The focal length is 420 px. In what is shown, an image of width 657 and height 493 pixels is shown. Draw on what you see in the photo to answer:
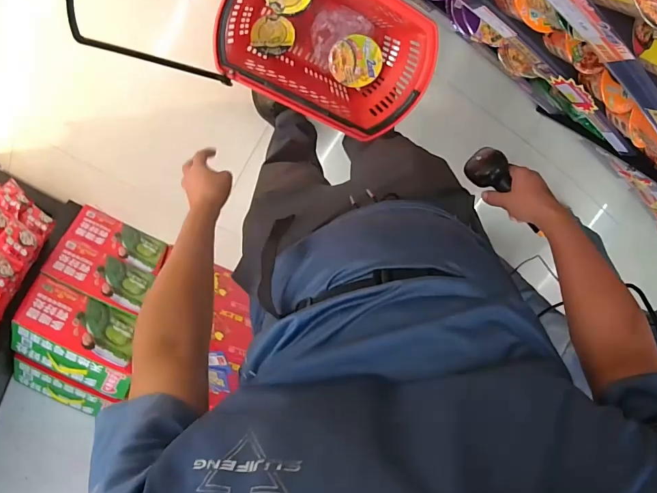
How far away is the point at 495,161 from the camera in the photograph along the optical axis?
1.850 feet

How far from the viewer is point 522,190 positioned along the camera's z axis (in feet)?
1.73

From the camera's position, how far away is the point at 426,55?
32.34 inches

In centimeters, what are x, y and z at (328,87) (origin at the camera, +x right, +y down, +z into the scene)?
(-0.4, -40.5, 102.4)

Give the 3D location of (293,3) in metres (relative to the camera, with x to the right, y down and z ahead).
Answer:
(-0.083, -0.510, 0.780)

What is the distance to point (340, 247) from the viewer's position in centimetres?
42.2

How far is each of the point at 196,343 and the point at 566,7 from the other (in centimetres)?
58.2

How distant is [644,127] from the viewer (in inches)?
25.90

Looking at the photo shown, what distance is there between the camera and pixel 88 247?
107.5 cm

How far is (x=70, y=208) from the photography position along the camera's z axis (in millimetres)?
1134

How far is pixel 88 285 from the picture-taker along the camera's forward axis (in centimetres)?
98.5

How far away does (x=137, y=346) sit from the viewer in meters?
0.40

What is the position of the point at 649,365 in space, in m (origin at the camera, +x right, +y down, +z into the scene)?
(0.305, 0.125, 0.306)

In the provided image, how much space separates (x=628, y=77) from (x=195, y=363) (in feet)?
2.18
